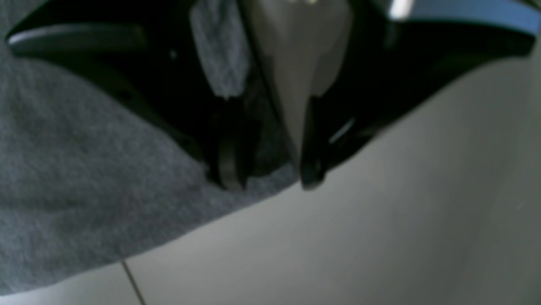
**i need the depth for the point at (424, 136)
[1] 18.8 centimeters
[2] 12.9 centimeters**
2

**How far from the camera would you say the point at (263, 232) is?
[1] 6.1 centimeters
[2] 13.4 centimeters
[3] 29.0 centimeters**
2

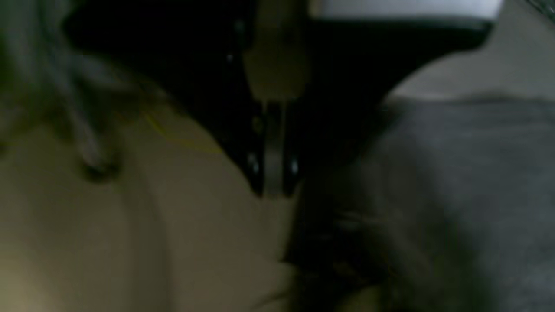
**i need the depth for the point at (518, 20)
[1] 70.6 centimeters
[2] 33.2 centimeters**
2

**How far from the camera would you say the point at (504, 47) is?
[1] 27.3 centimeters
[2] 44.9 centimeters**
1

